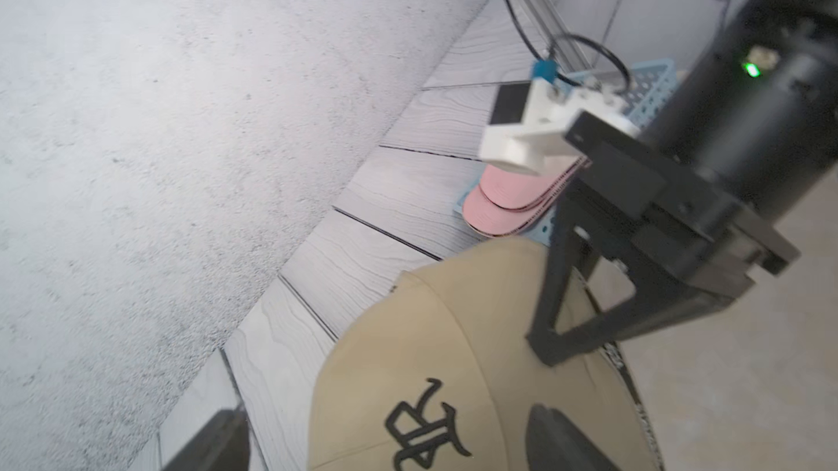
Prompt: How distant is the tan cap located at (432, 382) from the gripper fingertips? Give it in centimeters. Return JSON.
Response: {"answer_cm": 7.1}

